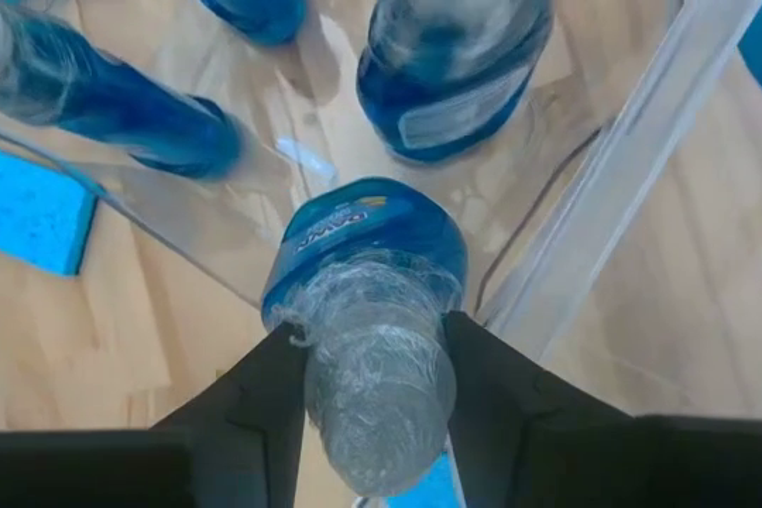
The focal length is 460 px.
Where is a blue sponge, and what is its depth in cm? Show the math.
Pixel: (20, 206)
Edges: (5, 251), (37, 167)
Span in pixels = √((37 − 5)² + (251 − 167)²) = 90 px
Real span ≈ 6.1 cm
Distance from the camera = focal length × real span / span in pixels = 460 × 6.1 / 90 = 31.2 cm
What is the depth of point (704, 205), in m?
0.221
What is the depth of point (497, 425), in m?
0.069
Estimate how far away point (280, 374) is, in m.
0.075
